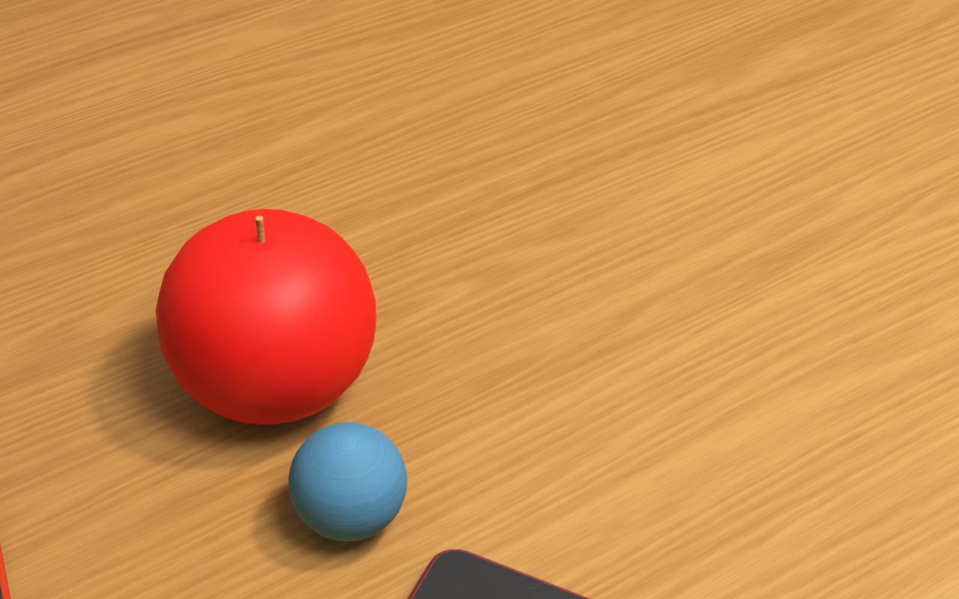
1. Looking at this photo, what's the depth of the ball at (348,481)?
In camera coordinates, the ball at (348,481) has a depth of 21.0 inches.
2. Which of the surface at (345,330) and the surface at (223,111) is at the greater distance from the camera?
Of the surface at (345,330) and the surface at (223,111), the one sitting further away is the surface at (223,111).
3. What's the distance to the surface at (494,597) from the camera position?
The surface at (494,597) appears at a camera distance of 21.1 inches.
4. Please tell me the depth of the surface at (344,251) as seen from the camera.
The camera sees the surface at (344,251) at a depth of 22.7 inches.
